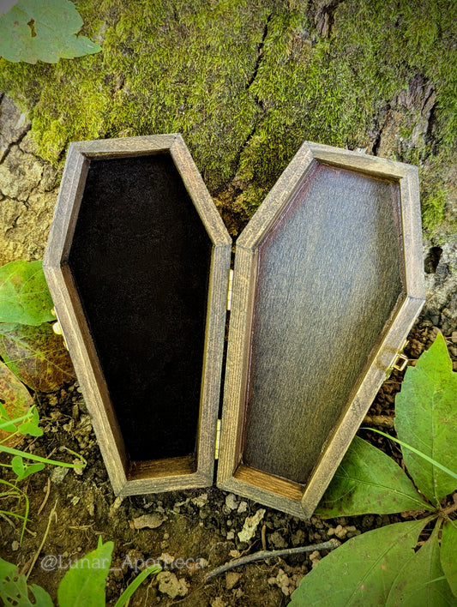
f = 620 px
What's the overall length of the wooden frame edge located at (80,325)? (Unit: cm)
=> 18.3 cm
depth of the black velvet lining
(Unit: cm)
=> 34.2 cm
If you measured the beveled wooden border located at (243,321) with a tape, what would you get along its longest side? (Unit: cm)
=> 18.4 cm
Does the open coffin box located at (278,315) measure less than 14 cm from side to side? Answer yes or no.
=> No
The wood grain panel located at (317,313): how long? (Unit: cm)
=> 16.4 cm
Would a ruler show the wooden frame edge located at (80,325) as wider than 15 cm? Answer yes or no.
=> No
